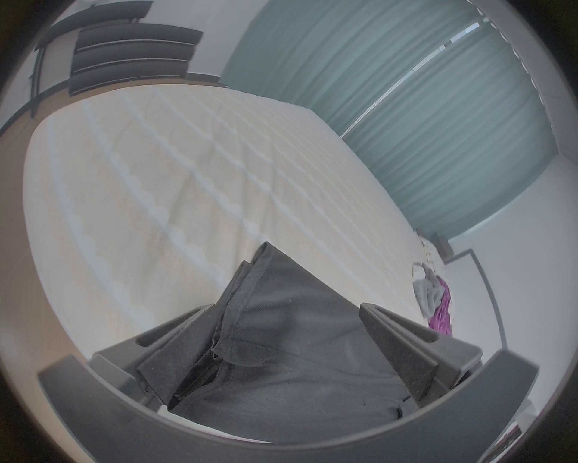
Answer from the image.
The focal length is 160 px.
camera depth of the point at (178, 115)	215 millimetres
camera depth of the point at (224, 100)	339 millimetres
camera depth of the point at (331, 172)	488 millimetres
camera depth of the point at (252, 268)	170 millimetres
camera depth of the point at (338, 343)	184 millimetres
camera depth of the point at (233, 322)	127 millimetres
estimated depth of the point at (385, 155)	1254 millimetres
